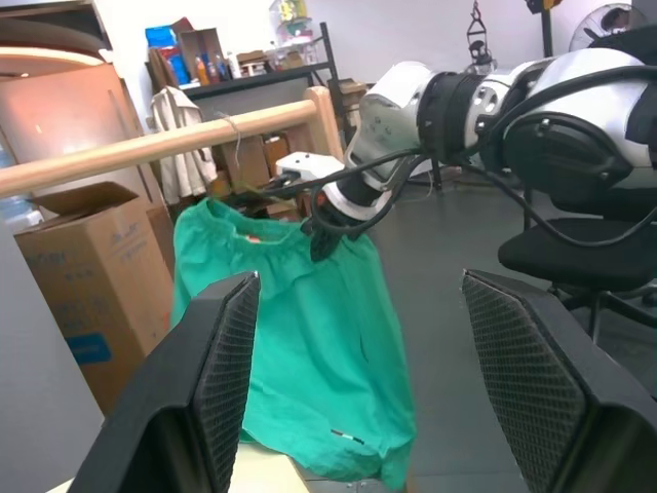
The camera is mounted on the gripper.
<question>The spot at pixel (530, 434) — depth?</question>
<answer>Roughly 7.4 cm</answer>
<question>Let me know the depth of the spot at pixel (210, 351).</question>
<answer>Roughly 6.8 cm</answer>
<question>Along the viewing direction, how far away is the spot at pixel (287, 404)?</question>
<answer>Roughly 40.9 cm</answer>
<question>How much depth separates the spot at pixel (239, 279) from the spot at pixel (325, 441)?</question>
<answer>Roughly 28.6 cm</answer>
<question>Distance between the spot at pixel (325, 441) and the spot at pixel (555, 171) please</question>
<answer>Roughly 30.4 cm</answer>
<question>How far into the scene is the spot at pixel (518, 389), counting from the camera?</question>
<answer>Roughly 7.8 cm</answer>
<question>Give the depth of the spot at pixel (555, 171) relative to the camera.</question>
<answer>Roughly 25.5 cm</answer>
